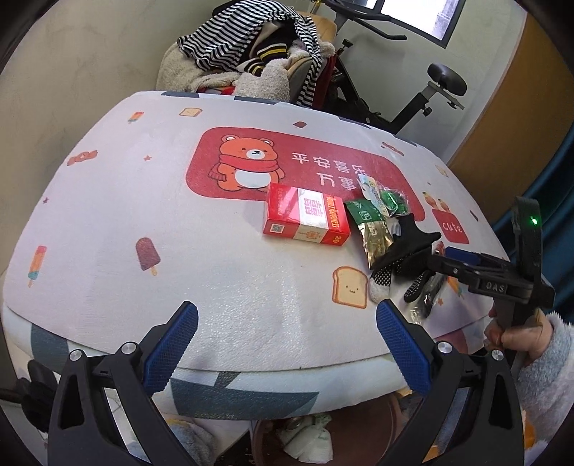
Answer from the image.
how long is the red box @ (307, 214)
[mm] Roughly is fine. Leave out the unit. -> 90
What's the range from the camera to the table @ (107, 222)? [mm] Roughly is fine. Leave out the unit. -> 185
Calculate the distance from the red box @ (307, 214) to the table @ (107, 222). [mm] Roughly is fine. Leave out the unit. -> 222
